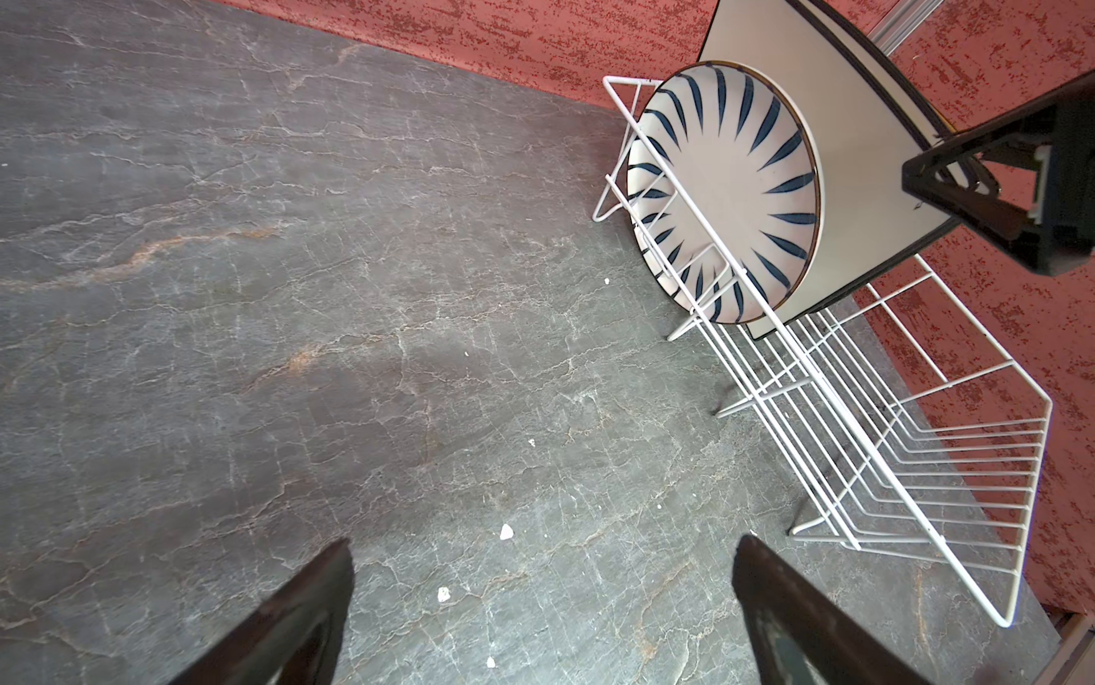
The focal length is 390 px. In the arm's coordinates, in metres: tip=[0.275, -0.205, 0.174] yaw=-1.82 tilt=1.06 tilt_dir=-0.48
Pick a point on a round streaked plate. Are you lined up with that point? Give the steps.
Round streaked plate: pixel (720, 122)
Going straight down, the gripper lands at: (432, 581)
Gap right in the image ≈ 0.154 m
Gap up in the image ≈ 0.282 m
Image right, in the arm's axes = (cos(yaw), sin(yaw)) = (cos(-1.82), sin(-1.82)) = (-0.247, -0.969)
Image up, in the arm's axes = (-sin(yaw), cos(yaw)) = (0.969, -0.247)
Move = gap right × image right + gap up × image up = 0.154 × (-0.247, -0.969) + 0.282 × (0.969, -0.247) = (0.235, -0.219) m
New position = tip + move = (0.275, -0.205) + (0.235, -0.219) = (0.510, -0.424) m
Distance to move = √(0.235² + (-0.219)²) = 0.321 m
Lined up (within 0.02 m)? 0.321 ≥ 0.02, so no
